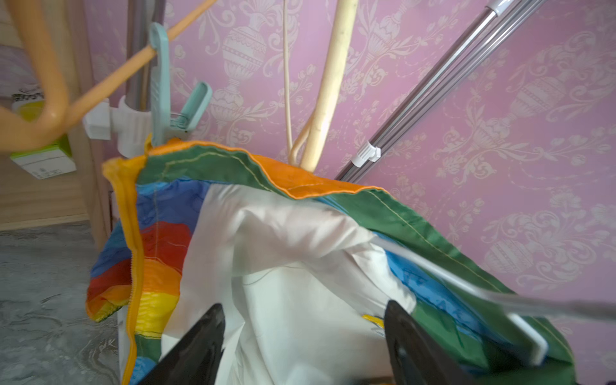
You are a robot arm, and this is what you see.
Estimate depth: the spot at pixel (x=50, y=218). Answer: 26.2 centimeters
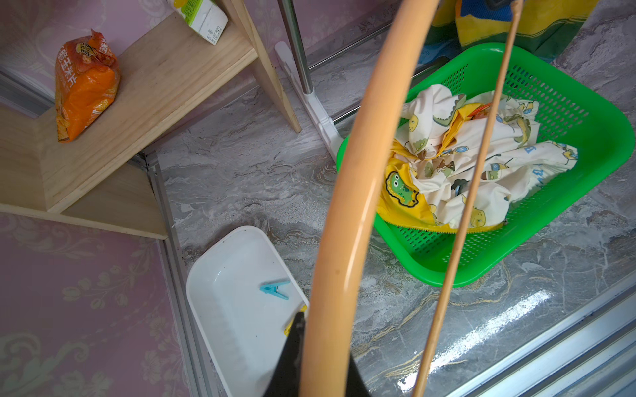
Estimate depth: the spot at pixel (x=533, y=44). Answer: 36.8 centimeters
